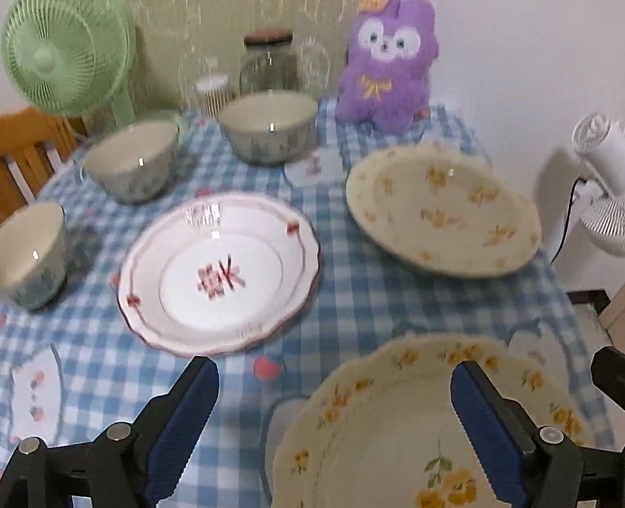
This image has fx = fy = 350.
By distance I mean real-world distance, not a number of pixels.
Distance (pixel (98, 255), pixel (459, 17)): 62.2 cm
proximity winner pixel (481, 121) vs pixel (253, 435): Pixel (253, 435)
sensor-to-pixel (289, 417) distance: 21.8 cm
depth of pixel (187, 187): 40.6 cm
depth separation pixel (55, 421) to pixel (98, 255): 12.7 cm
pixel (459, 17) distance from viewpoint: 43.6 cm
